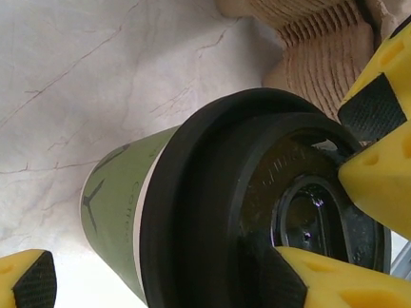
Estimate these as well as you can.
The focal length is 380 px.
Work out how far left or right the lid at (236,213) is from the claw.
18 mm right, roughly.

